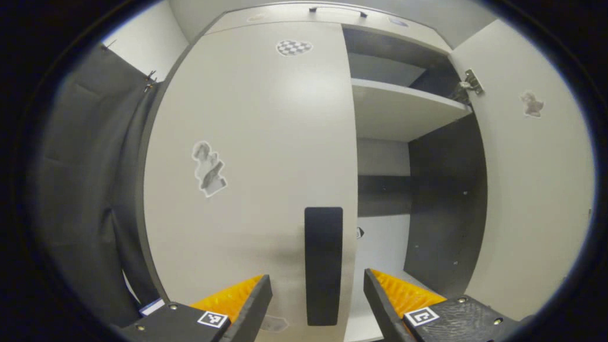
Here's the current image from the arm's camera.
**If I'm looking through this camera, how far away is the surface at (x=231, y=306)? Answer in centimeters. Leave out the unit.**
8.3

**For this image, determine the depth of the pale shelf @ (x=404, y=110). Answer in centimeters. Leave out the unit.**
29.0

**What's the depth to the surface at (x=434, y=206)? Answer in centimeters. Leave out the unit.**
36.4

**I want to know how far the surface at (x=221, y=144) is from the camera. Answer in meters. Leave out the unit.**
0.188

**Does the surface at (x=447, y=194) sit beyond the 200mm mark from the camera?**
Yes.

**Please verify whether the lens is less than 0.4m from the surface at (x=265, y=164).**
Yes.

